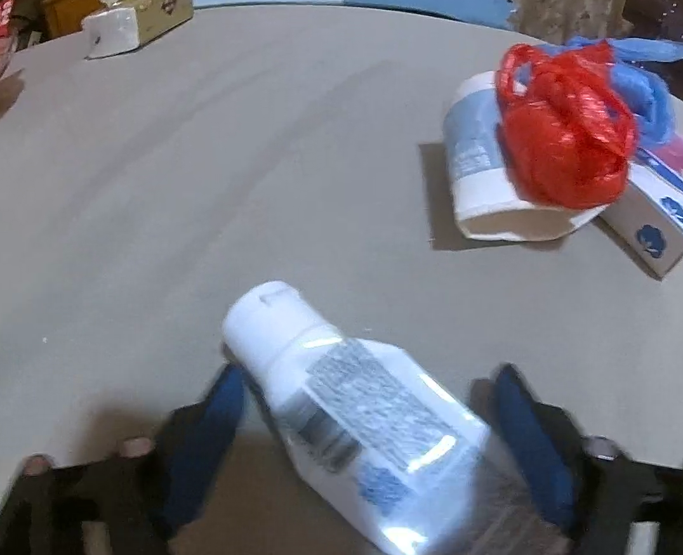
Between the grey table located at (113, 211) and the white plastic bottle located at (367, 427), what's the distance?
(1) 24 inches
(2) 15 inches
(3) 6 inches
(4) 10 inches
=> 3
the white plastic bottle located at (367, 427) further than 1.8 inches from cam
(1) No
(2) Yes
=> 2
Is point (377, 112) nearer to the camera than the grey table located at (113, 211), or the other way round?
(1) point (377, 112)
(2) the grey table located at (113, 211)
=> 2
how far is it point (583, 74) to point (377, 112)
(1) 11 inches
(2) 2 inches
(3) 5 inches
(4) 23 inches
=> 3
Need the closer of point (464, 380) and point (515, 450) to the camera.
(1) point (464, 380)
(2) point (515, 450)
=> 2
